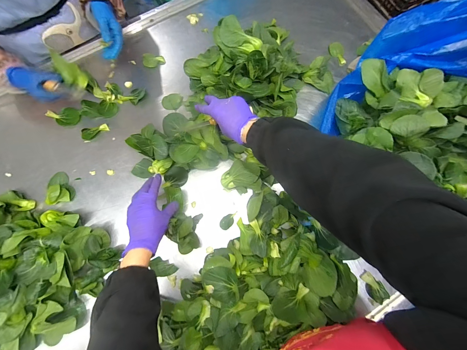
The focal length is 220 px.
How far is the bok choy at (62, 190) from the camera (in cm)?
57.5
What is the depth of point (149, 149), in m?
0.552
